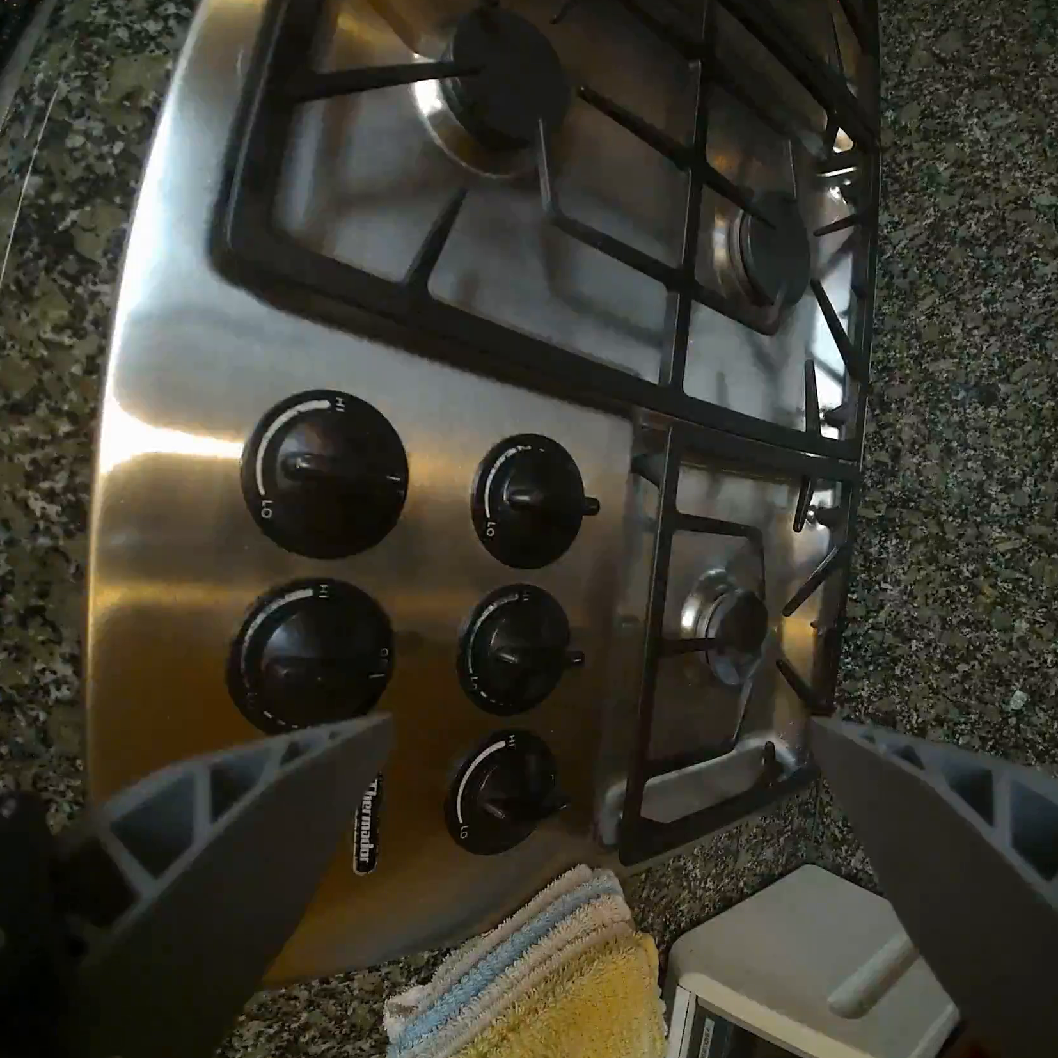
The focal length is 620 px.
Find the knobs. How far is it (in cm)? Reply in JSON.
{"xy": [516, 654], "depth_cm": 30.8}
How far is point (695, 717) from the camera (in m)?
0.420
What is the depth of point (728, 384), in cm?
40.9
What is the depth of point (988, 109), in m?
0.485
